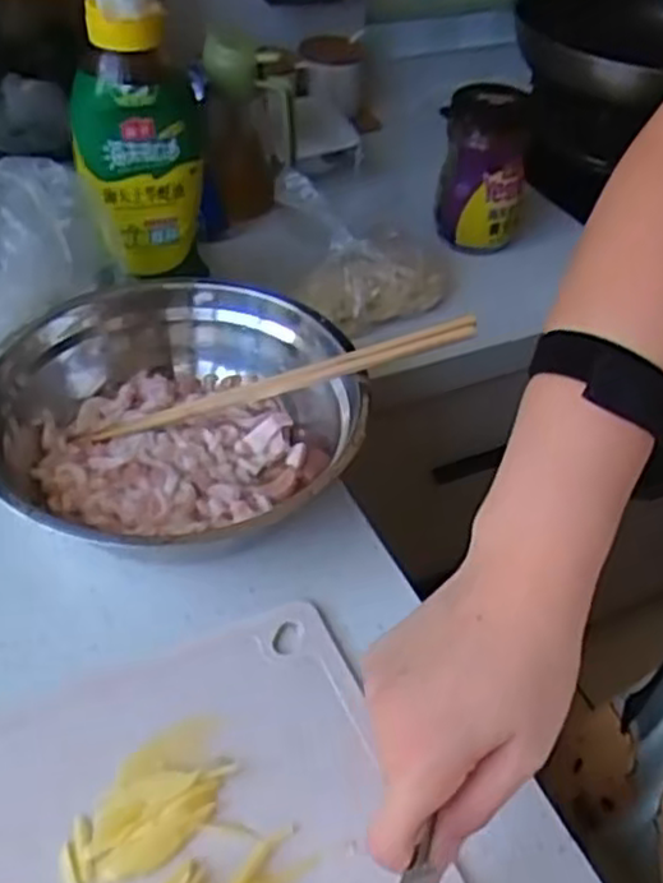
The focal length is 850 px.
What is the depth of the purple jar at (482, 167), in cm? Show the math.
Endpoints: (487, 82), (476, 252)
Physical span ≈ 17.8 cm
Span in pixels = √((487 − 476)² + (252 − 82)²) = 170 px
Distance from the camera = focal length × physical span / span in pixels = 850 × 17.8 / 170 = 89.0 cm
